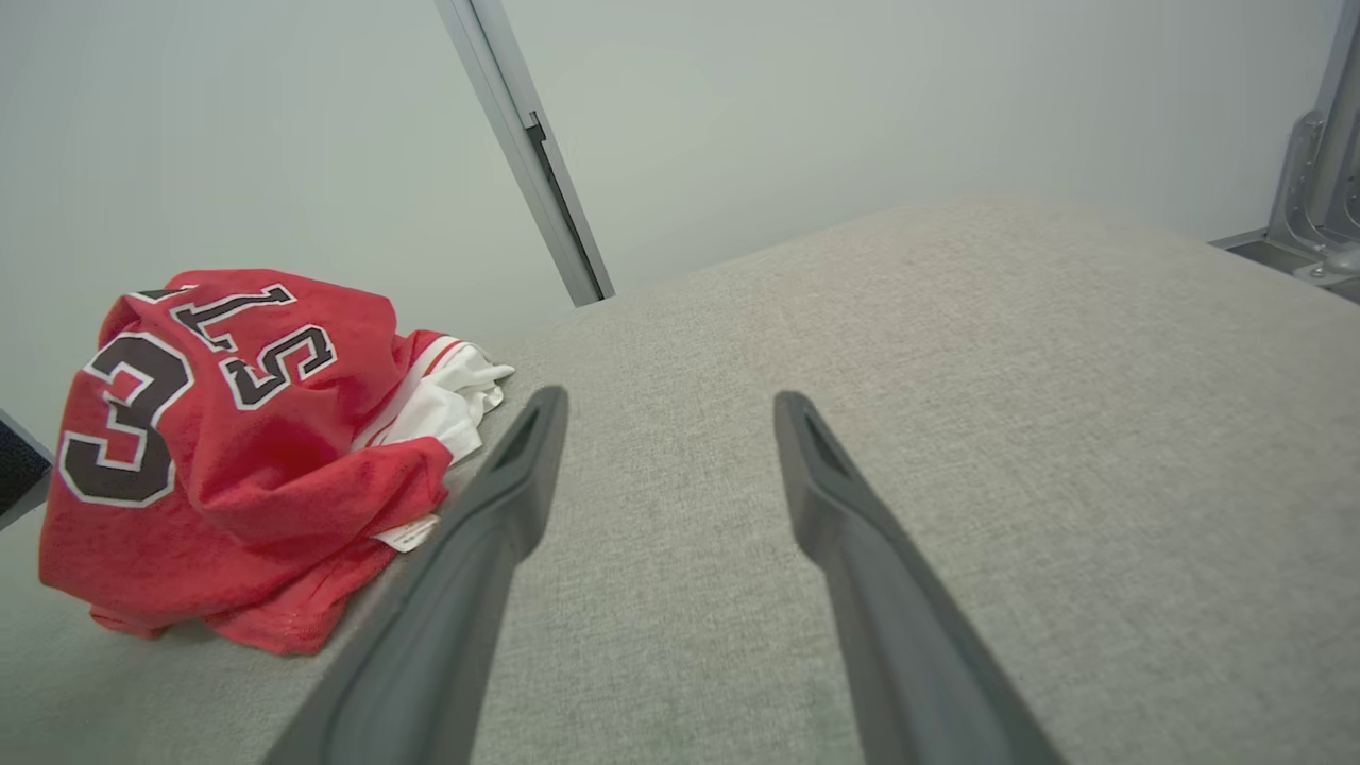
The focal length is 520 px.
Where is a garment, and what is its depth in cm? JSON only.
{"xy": [235, 445], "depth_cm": 19.5}
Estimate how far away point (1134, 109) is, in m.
0.642
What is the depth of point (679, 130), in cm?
64.4
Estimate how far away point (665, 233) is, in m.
0.714
